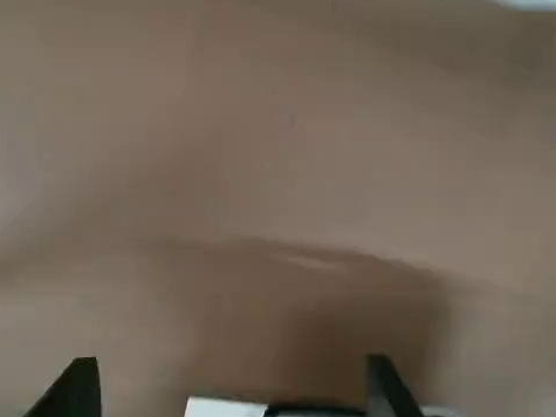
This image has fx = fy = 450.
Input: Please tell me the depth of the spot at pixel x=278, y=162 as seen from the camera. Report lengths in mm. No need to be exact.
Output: 481
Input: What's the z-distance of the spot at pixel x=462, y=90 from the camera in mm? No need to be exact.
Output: 457
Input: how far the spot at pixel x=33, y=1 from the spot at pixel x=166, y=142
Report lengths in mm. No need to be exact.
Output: 184
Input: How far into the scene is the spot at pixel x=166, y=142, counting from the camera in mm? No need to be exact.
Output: 472
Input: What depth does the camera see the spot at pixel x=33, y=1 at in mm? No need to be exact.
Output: 424
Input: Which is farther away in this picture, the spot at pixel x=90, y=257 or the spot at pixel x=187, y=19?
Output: spot at pixel x=90, y=257
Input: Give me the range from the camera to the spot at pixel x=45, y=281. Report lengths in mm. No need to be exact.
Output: 527
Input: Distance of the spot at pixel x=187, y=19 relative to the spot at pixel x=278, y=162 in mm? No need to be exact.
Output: 167
